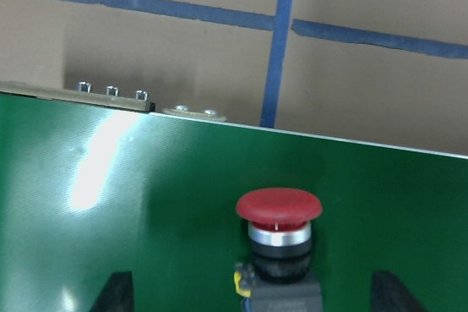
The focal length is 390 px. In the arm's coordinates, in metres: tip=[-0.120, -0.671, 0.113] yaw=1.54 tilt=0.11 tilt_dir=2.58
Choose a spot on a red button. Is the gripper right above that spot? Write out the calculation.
Red button: at (270, 206)
Spot straight below the gripper: (245, 248)
Gap right in the picture ~ 0.012 m
Gap up in the picture ~ 0.023 m
Picture right, in the arm's axes = (cos(yaw), sin(yaw)) = (cos(1.54), sin(1.54)) = (0.031, 1.000)
Picture up, in the arm's axes = (-sin(yaw), cos(yaw)) = (-1.000, 0.031)
Move = gap right * picture right + gap up * picture up = 0.012 * (0.031, 1.000) + 0.023 * (-1.000, 0.031) = (-0.023, 0.013) m
Goal = tip + move = (-0.120, -0.671) + (-0.023, 0.013) = (-0.143, -0.658) m
Length of the move = sqrt((-0.023)**2 + 0.013**2) = 0.026 m
Lined up (within 0.02 m)? 0.026 >= 0.02, so no
